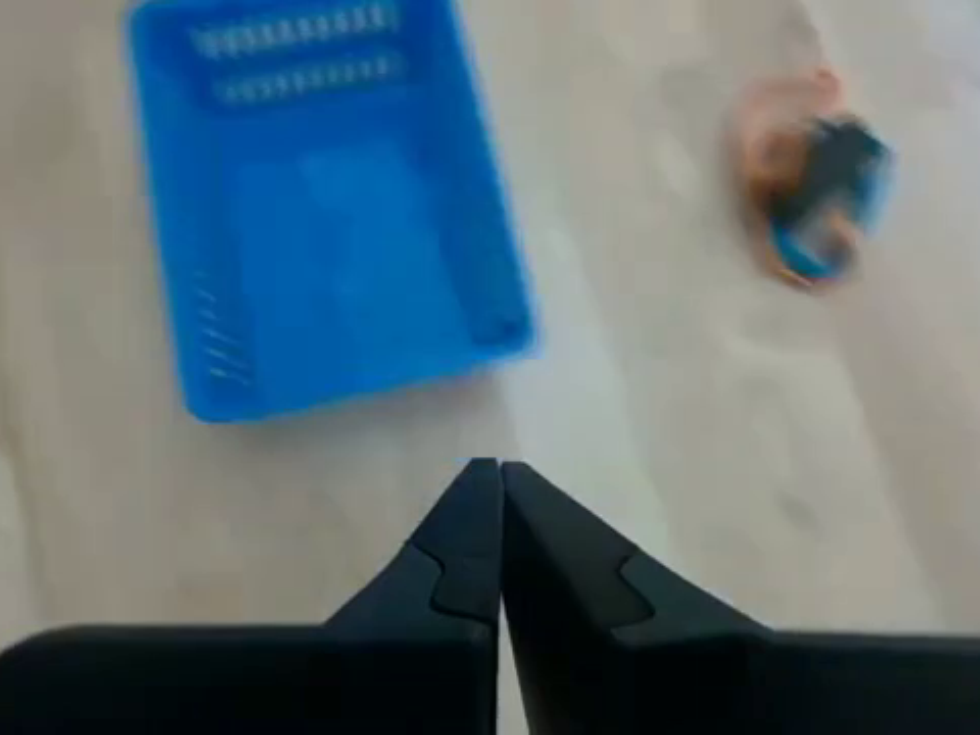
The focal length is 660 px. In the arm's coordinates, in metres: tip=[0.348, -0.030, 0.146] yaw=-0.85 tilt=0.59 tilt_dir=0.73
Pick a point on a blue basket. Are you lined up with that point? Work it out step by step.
Blue basket: pixel (341, 266)
Spot straight below the gripper: (471, 510)
Error right in the picture ≈ -0.053 m
Error up in the picture ≈ 0.099 m
Picture right, in the arm's axes = (cos(yaw), sin(yaw)) = (cos(-0.85), sin(-0.85)) = (0.660, -0.751)
Picture up, in the arm's axes = (-sin(yaw), cos(yaw)) = (0.751, 0.660)
Move = error right × picture right + error up × picture up = -0.053 × (0.660, -0.751) + 0.099 × (0.751, 0.660) = (0.039, 0.105) m
Target = tip + move = (0.348, -0.030) + (0.039, 0.105) = (0.387, 0.075) m
Distance to move = √(0.039² + 0.105²) = 0.112 m
Lined up (within 0.02 m)? 0.112 ≥ 0.02, so no
